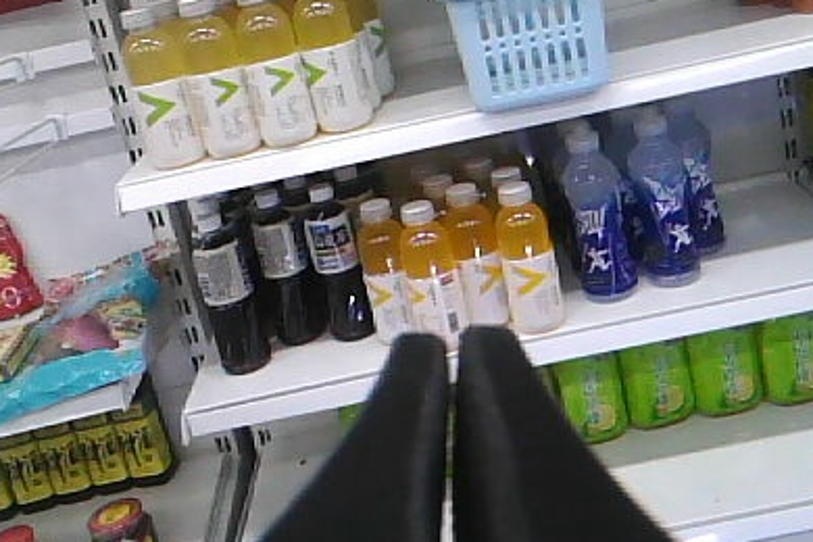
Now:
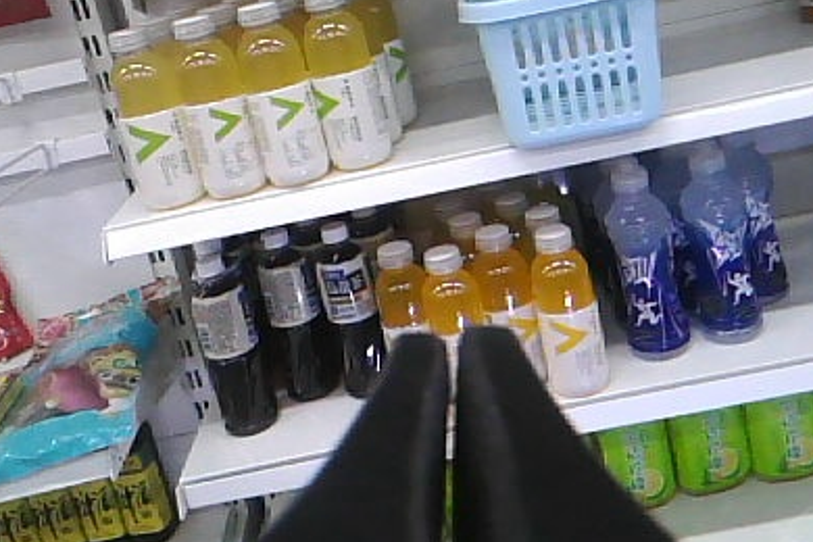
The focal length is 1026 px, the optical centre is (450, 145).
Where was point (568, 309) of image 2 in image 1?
[528, 255]
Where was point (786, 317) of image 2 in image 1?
[722, 265]
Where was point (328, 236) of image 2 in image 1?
[315, 196]
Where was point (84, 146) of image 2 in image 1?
[91, 120]
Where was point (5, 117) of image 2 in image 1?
[18, 94]
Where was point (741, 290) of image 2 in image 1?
[680, 240]
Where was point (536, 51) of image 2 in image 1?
[498, 24]
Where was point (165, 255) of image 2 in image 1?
[165, 218]
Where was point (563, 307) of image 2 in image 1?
[524, 254]
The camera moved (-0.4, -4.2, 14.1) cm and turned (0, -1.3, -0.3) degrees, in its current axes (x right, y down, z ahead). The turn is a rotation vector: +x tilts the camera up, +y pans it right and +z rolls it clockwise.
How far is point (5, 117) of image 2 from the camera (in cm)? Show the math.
Same point in image 1: (18, 94)
Lens distortion: small
Without the rotation = (18, 94) rotated by (0, 1.3, 0.3) degrees = (45, 92)
Parallax in x = 45 - 5 = 40 px
Pixels from centre = 45 - 450 = -405 px
Depth = (focal length * move right - pixels from centre * move ahead) / parallax = (1026 * (-0.4) - (-405) * 14.1) / 40 = (-410.4 - (-5710.5)) / 40 = 5300.1 / 40 = 132.5 cm
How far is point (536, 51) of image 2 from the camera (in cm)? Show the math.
Same point in image 1: (498, 24)
Lens distortion: small
Without the rotation = (498, 24) rotated by (0, 1.3, 0.3) degrees = (522, 24)
Parallax in y = 24 - 51 = -27 px
Pixels from centre = 24 - 145 = -121 px
Depth = (focal length * move down - pixels from centre * move ahead) / parallax = (1026 * (-4.2) - (-121) * 14.1) / (-27) = (-4309.2 - (-1706.1)) / (-27) = -2603.1 / (-27) = 96.4 cm
